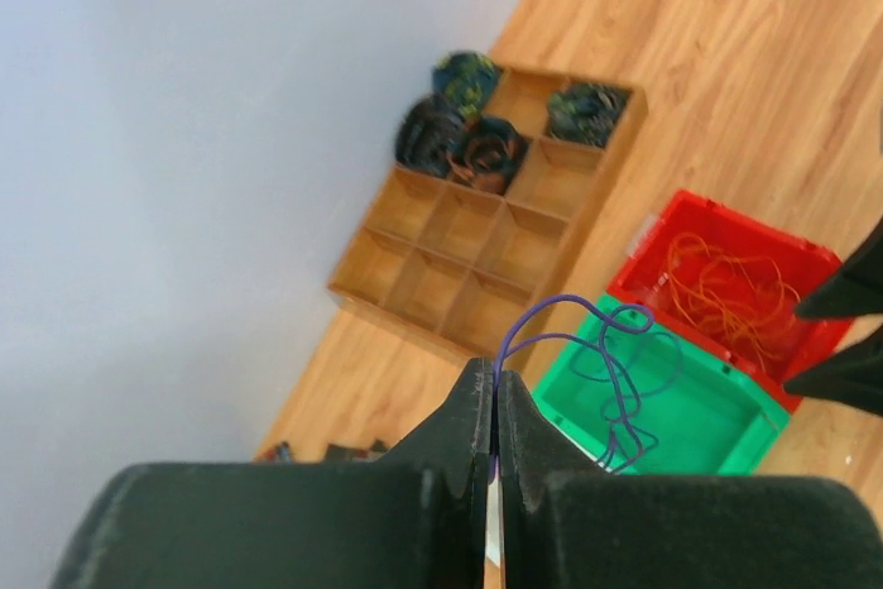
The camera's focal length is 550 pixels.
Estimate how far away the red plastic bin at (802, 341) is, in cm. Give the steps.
True size ≈ 11.7 cm
Edges: (702, 347), (779, 231)
Apparent size = √((779 - 702)² + (347 - 231)²) = 139 px
Distance from the camera = focal length · true size / apparent size = 550 · 11.7 / 139 = 46.3 cm
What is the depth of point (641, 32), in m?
0.672
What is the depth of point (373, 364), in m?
0.655
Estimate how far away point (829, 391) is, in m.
0.302
